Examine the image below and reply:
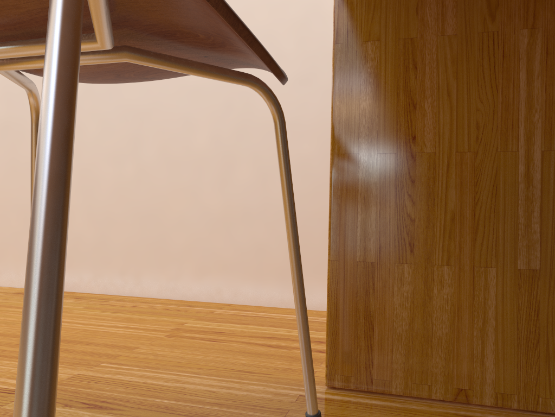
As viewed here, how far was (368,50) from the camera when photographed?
25.3 inches

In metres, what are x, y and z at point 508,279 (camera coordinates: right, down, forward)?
(0.28, 0.09, 0.58)

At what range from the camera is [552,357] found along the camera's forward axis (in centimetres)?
57

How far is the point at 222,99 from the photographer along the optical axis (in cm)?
133

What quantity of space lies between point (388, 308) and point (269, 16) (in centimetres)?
95

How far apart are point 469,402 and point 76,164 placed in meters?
1.26

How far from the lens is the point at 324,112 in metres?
1.25

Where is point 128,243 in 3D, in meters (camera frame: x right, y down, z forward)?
(-0.43, 0.10, 1.39)

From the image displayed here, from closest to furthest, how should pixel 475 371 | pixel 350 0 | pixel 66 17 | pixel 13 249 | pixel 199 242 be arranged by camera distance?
pixel 66 17
pixel 475 371
pixel 350 0
pixel 199 242
pixel 13 249

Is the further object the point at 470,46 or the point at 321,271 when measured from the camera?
the point at 321,271

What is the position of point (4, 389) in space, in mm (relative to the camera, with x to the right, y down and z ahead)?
(-343, 227, 603)

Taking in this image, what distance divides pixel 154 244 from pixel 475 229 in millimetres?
977

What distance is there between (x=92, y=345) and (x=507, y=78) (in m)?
0.76

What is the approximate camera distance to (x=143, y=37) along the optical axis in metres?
0.37

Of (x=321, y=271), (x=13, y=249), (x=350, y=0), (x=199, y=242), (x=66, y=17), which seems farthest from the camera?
(x=13, y=249)

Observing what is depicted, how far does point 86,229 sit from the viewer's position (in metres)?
1.43

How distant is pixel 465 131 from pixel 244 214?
78cm

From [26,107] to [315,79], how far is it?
92cm

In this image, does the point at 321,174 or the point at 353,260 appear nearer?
the point at 353,260

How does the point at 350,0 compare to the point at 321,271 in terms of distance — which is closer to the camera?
the point at 350,0

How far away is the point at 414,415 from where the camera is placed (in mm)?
557

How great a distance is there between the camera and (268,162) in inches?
50.5

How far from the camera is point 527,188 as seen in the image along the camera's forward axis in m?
0.58
